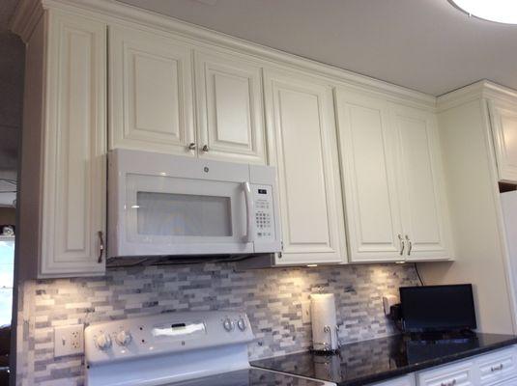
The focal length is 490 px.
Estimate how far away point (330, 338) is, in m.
2.441
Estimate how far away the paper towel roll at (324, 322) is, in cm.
245.5
